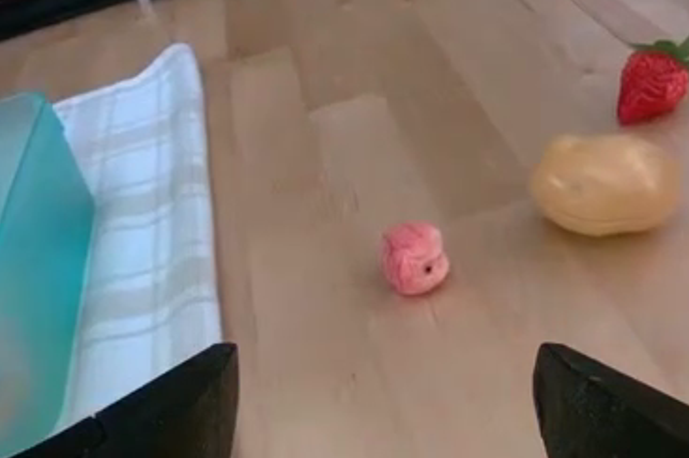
- Hmm, which would you say is smaller in real life, the tan plastic potato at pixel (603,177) or the small pink toy fruit at pixel (415,267)?
- the small pink toy fruit
- Would a person carrying the tan plastic potato over to the small pink toy fruit at pixel (415,267) have to move it toward the right or the left side of the photo?
- left
- Without touching the camera, which way should the red strawberry at pixel (661,66) be moved sideways so that it's centred horizontally in the frame?
- left
- To get to the tan plastic potato, does the small pink toy fruit at pixel (415,267) need to travel up or down in the frame?
- up
- Picture-wise, does getting the tan plastic potato to the red strawberry at pixel (661,66) require moving it down or up?
- up
